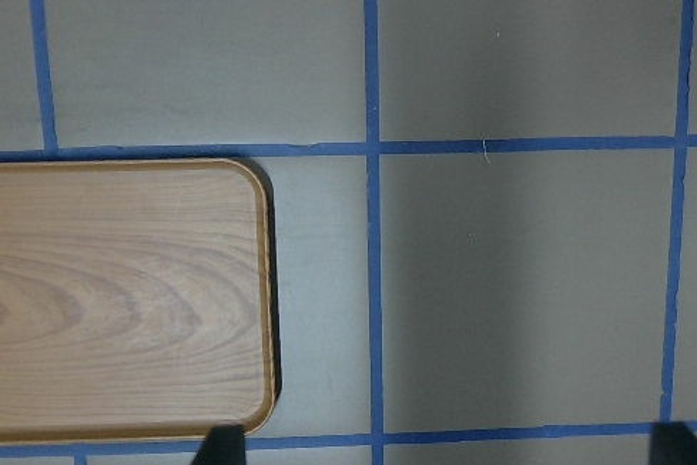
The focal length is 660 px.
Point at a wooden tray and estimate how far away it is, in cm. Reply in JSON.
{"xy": [89, 300], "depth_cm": 51.6}
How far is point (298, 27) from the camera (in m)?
0.495
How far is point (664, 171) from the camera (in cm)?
52.4
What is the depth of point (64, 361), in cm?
52.3
